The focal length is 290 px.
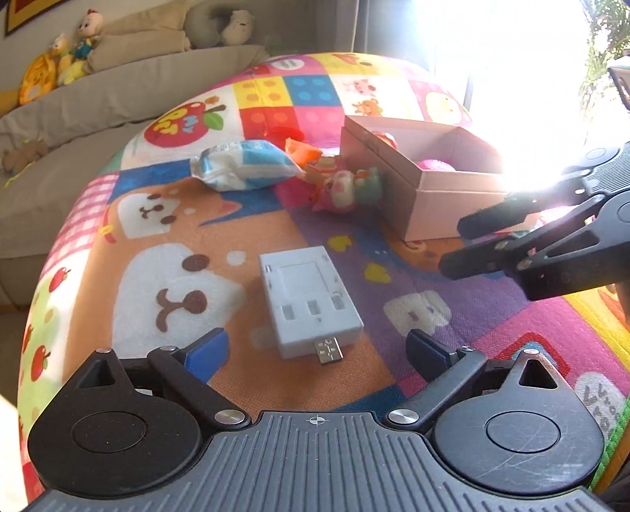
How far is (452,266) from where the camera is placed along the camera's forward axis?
162 millimetres

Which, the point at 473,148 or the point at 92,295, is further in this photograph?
the point at 473,148

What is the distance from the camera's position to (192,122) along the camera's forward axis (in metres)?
0.419

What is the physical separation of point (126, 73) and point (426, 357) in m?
1.377

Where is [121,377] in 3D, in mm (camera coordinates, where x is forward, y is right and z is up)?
(67, -57, -34)

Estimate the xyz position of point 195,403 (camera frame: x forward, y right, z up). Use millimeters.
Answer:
(64, -31, -36)

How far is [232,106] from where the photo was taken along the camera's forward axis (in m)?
0.448

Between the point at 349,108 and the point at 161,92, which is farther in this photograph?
the point at 161,92

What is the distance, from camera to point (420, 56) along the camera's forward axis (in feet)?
4.157

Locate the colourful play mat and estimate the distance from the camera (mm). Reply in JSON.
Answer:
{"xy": [189, 220], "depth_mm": 269}

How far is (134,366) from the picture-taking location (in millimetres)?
80

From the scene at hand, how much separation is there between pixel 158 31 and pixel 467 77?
2684 mm

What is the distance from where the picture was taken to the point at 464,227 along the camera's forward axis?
206 millimetres

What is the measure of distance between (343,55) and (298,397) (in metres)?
0.750

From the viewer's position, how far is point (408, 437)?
0.051m

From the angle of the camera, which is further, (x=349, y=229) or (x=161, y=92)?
(x=161, y=92)

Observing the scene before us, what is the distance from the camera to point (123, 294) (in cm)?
18.7

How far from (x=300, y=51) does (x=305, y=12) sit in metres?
0.309
